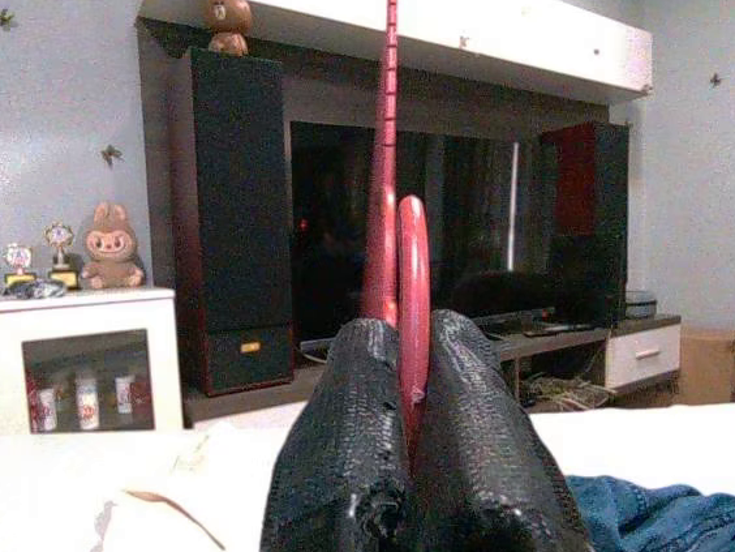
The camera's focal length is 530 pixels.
<question>Measure how far the spot at pixel 106,268 and the spot at pixel 176,380 are from each other.
(1) 202 mm
(2) 398 mm</question>
<answer>2</answer>
<question>Report the point-to-point distance between the spot at pixel 153,544 and the spot at pixel 31,407.
(1) 879 mm
(2) 1232 mm
(3) 1726 mm</question>
<answer>1</answer>
<question>Can you tell how far the spot at pixel 422,385 is from the camera?
(1) 81 mm
(2) 143 mm</question>
<answer>1</answer>
<question>what is distance between the spot at pixel 150,356 and the spot at pixel 422,385
(1) 170 mm
(2) 627 mm
(3) 1206 mm
(4) 326 mm</question>
<answer>3</answer>
<question>Work out how far the spot at pixel 150,356 is from the camera's viewpoint.
(1) 2109 mm
(2) 1166 mm
(3) 3815 mm</question>
<answer>2</answer>
<question>Has the spot at pixel 171,333 got more than 500 mm of space between it and the camera?
(1) No
(2) Yes</question>
<answer>2</answer>
<question>closer one? the spot at pixel 106,268 / the spot at pixel 153,544
(1) the spot at pixel 153,544
(2) the spot at pixel 106,268</question>
<answer>1</answer>
<question>If I'm looking through this camera, how far away is the spot at pixel 31,407?
(1) 1583 mm
(2) 1082 mm</question>
<answer>2</answer>
